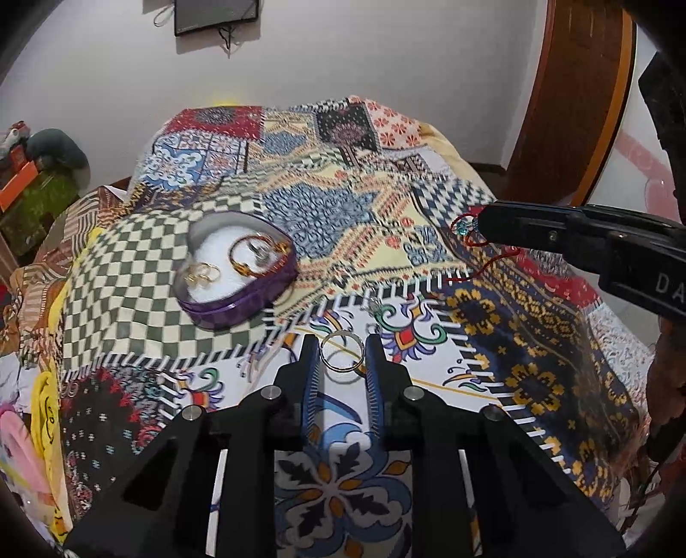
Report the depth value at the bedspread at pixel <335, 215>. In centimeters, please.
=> Maybe 27.3 centimeters.
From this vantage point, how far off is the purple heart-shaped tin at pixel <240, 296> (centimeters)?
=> Roughly 17.3 centimeters from the viewpoint.
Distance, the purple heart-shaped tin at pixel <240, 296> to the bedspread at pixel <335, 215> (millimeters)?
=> About 142 millimeters apart.
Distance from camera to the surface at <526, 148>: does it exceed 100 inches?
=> No.
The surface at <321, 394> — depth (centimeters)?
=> The camera is 12.7 centimeters from the surface at <321, 394>.
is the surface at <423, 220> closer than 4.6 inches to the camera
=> No.
